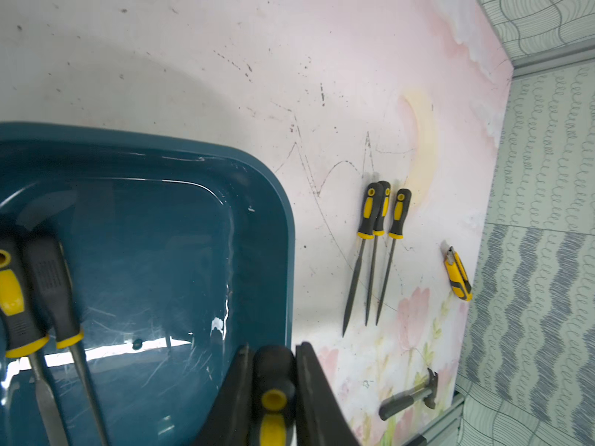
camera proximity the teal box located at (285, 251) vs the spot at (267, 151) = teal box located at (285, 251)
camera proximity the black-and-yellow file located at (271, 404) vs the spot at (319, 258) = black-and-yellow file located at (271, 404)
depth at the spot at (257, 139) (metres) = 0.206
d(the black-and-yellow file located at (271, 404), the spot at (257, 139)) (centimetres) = 17.6
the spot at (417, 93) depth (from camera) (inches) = 13.9
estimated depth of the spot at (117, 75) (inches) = 5.5
